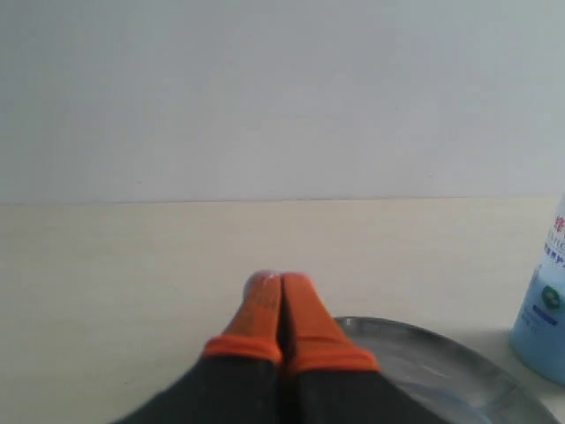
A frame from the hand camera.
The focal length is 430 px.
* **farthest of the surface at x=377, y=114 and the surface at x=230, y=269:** surface at x=377, y=114
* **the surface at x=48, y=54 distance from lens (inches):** 22.1
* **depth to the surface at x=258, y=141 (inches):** 26.6
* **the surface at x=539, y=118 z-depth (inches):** 30.8
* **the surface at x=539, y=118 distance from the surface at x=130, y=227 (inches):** 28.2
